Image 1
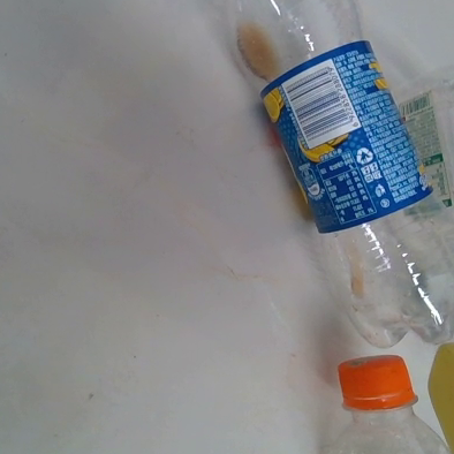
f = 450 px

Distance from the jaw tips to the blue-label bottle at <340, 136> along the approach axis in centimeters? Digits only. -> 12.2
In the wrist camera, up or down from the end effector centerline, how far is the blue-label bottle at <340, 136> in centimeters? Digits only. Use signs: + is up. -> +1.1
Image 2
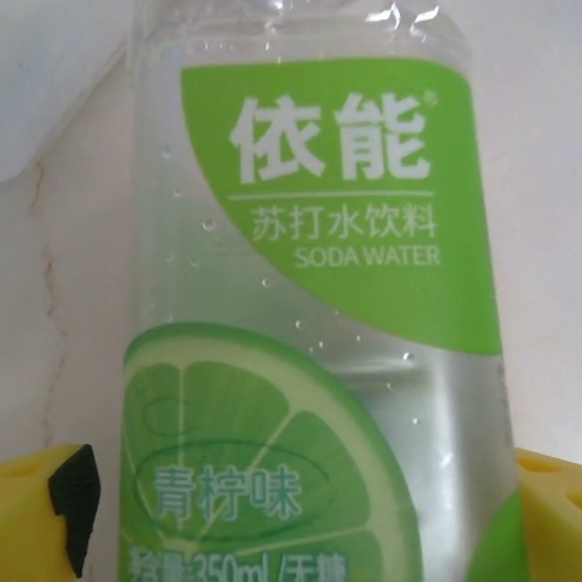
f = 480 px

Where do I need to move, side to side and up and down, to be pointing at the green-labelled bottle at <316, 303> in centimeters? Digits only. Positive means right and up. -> (+0.5, +4.3)
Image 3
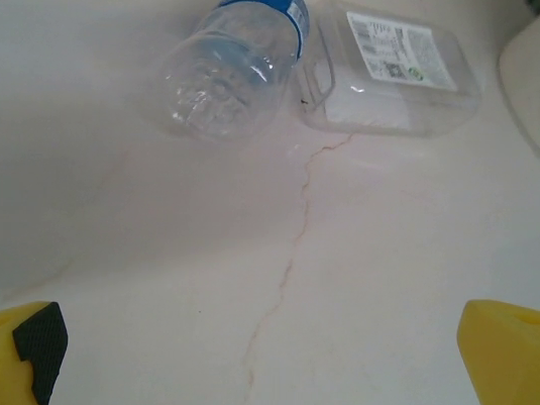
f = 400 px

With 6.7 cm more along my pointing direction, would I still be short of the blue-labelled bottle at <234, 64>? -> yep
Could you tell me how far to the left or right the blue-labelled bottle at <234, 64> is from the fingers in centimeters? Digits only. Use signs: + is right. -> -1.2
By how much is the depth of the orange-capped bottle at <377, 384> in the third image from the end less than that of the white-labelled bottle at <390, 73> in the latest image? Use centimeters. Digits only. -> 7.5
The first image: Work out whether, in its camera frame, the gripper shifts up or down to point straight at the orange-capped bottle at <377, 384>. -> down
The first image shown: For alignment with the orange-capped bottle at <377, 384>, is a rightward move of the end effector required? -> yep
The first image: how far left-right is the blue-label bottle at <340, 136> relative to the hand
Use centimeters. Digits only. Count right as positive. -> +6.1
